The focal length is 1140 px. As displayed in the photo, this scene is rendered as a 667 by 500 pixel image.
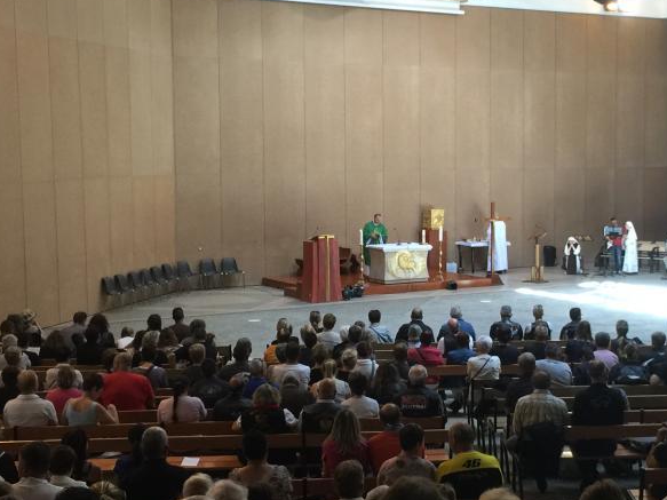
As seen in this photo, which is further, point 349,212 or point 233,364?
point 349,212

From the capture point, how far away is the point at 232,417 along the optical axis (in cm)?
962

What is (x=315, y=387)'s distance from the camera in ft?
31.4

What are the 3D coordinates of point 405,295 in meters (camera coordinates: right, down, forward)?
(1.46, 0.92, 22.98)

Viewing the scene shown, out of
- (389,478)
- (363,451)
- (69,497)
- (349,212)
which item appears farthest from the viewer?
(349,212)

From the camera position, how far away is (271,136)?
80.7 ft

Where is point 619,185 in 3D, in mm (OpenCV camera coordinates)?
(7371, -1655, 28870)

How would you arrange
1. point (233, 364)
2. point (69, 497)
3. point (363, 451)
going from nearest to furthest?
point (69, 497) → point (363, 451) → point (233, 364)

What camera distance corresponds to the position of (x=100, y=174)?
20.6m

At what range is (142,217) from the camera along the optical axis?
2213 cm

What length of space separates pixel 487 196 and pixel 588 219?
3005mm

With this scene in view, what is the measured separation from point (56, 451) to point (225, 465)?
6.51 ft

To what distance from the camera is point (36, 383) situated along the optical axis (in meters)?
9.30

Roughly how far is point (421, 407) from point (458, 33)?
61.9 feet

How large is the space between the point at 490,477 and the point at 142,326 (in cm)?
1388

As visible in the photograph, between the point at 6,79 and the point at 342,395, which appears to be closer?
the point at 342,395

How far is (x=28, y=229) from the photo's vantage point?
60.7 ft

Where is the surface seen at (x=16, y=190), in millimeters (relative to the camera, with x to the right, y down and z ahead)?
(-4861, -916, 18173)

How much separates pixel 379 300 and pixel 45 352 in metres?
10.3

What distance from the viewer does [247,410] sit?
889 centimetres

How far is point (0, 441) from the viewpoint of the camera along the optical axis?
27.3 feet

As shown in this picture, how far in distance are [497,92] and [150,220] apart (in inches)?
372

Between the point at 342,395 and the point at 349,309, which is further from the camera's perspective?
the point at 349,309
